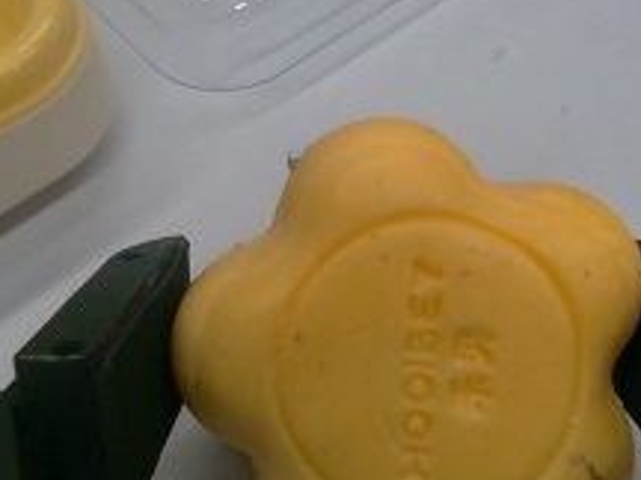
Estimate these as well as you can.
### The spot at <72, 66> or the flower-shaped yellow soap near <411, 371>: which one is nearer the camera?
flower-shaped yellow soap near <411, 371>

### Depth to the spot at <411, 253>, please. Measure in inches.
2.6

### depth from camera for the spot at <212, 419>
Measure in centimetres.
7.5

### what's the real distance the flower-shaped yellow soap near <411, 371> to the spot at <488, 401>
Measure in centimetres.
0.9

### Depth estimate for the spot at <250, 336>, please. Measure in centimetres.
7.0

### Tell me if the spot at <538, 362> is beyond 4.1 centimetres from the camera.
yes

